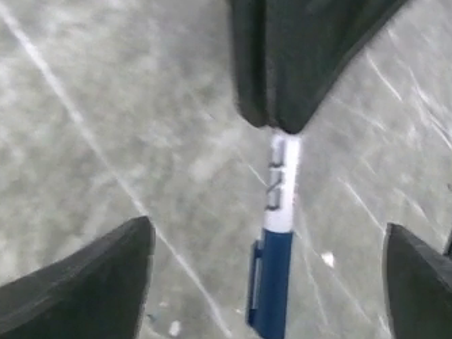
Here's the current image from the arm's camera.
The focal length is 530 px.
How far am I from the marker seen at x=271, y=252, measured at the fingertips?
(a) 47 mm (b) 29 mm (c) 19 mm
(b) 29 mm

